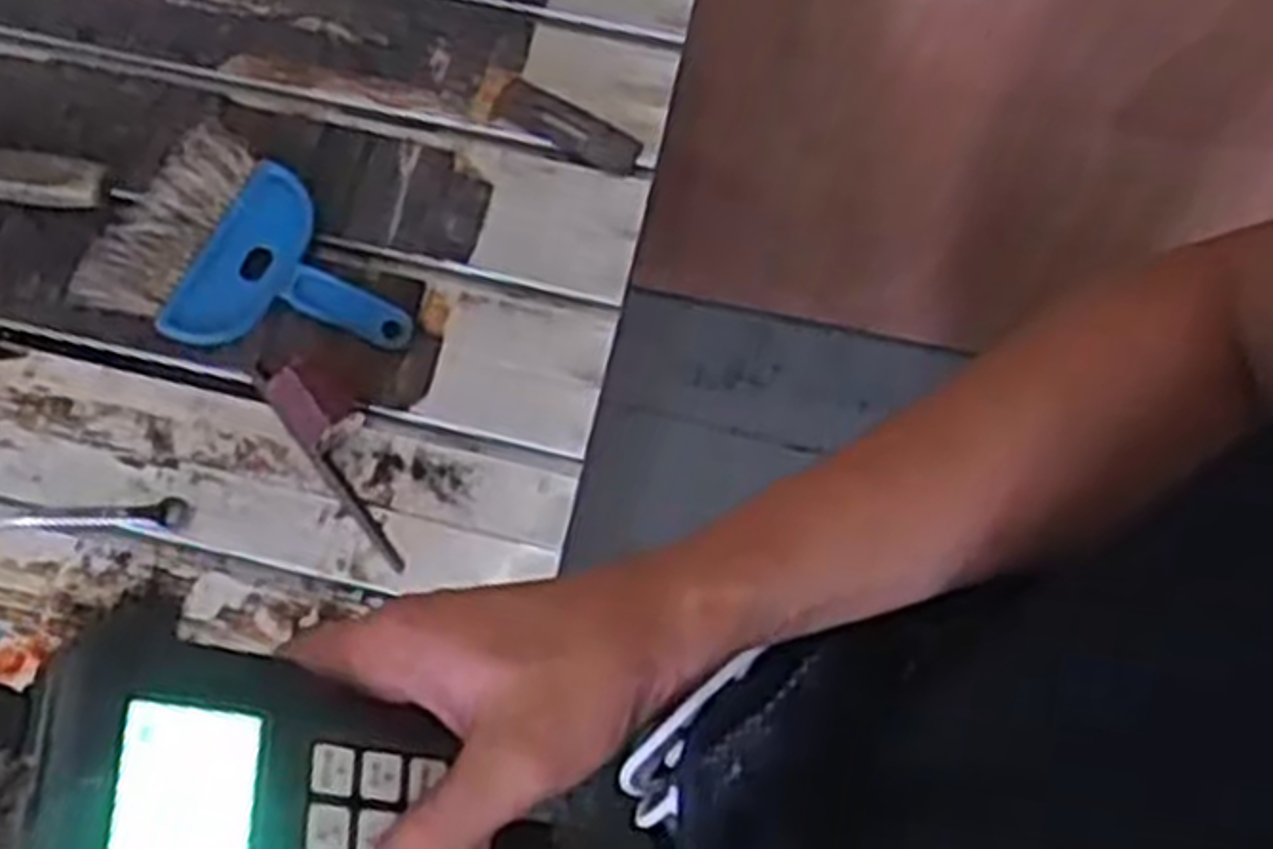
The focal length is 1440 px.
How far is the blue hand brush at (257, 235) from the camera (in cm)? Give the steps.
Edges: (74, 303), (395, 303)
Real span parallel to the image plane ≈ 19.1 cm
Span in the image = 395 - 74 = 321 px
Distance from the camera = focal length × real span / span in the image = 1440 × 19.1 / 321 = 85.7 cm
